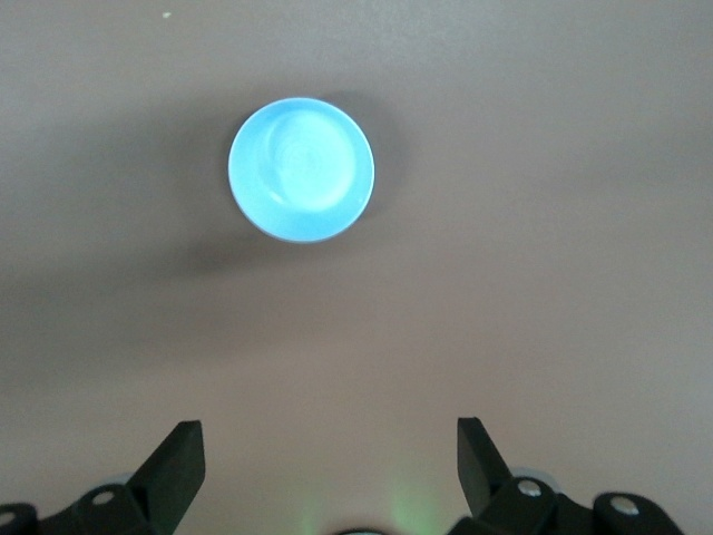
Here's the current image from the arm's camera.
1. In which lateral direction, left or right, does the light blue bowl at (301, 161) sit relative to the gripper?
left
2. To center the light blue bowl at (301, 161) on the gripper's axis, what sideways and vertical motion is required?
left by 1.6 inches, up by 5.1 inches
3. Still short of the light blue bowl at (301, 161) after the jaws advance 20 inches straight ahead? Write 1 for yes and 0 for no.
0
